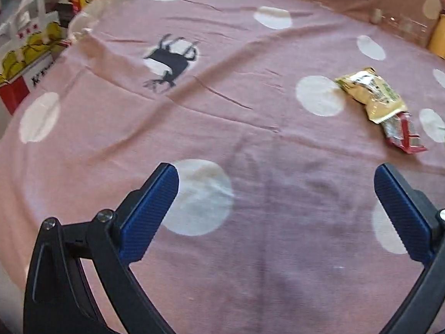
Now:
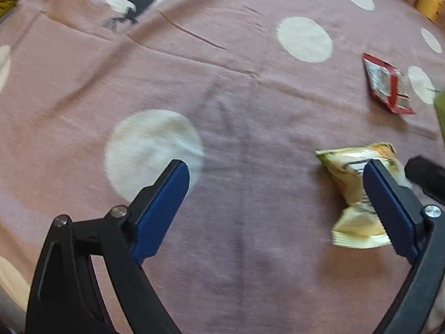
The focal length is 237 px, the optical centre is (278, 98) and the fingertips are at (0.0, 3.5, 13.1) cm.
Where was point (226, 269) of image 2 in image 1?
[249, 288]
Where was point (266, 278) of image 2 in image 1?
[284, 297]
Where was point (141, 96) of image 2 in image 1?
[181, 148]
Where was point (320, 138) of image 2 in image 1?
[334, 182]
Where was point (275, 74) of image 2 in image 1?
[294, 128]
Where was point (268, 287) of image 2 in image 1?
[285, 305]
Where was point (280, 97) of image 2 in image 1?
[299, 148]
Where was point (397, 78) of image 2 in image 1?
[407, 121]
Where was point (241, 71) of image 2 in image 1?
[265, 127]
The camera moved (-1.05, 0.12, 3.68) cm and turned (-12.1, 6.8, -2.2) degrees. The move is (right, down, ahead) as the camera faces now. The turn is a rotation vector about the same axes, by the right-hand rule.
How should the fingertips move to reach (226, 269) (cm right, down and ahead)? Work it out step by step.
Match in image 1: (249, 288)
Lens distortion: too large to triangulate
Depth by eye ≈ 11.6 cm
Right of the camera ≈ -3.2 cm
Down from the camera ≈ 10.6 cm
Offset = (right, down, depth) - fingertips = (-3.2, 10.6, 11.6) - (0.0, 3.5, 13.1) = (-3.2, 7.1, -1.5) cm
Is that point where the fingertips would close? no
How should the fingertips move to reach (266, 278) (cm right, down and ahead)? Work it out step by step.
Match in image 1: (284, 297)
Lens distortion: too large to triangulate
Depth by eye ≈ 12.0 cm
Right of the camera ≈ -0.8 cm
Down from the camera ≈ 11.6 cm
Offset = (right, down, depth) - fingertips = (-0.8, 11.6, 12.0) - (0.0, 3.5, 13.1) = (-0.8, 8.1, -1.1) cm
Is that point where the fingertips would close? no
